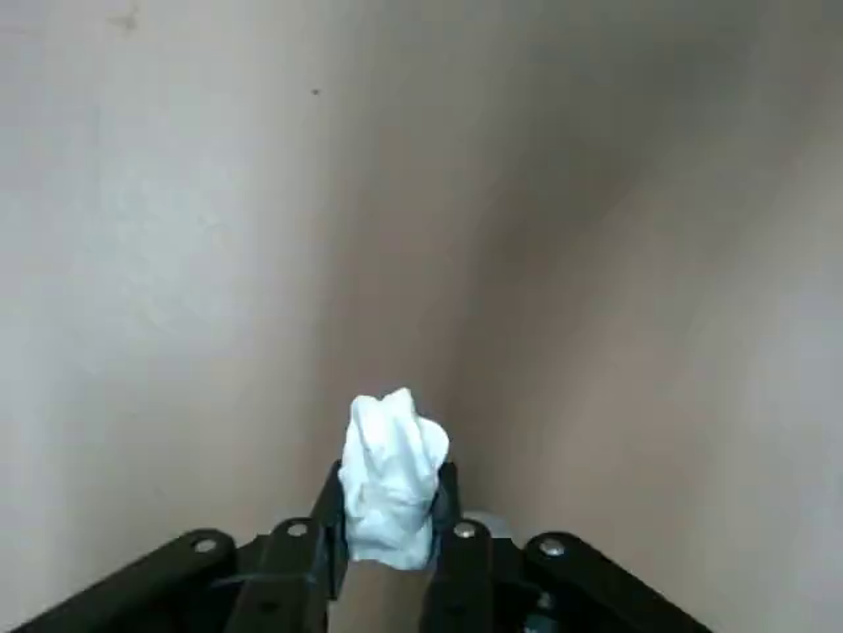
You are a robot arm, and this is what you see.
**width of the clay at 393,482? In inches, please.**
approx. 1.1 inches

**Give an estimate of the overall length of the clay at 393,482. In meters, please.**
approx. 0.048 meters

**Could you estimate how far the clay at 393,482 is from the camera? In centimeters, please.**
approx. 13.9 centimeters

